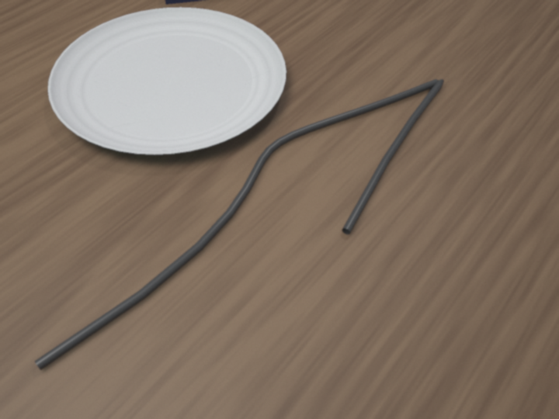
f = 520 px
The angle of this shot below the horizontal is 52 deg.
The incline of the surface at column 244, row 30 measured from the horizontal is 26 deg.
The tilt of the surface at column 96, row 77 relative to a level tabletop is 0 deg.
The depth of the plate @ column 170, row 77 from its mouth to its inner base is 0.8 centimetres.
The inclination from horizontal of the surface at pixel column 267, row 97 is 22 deg.
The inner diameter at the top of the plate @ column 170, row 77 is 13.8 centimetres.
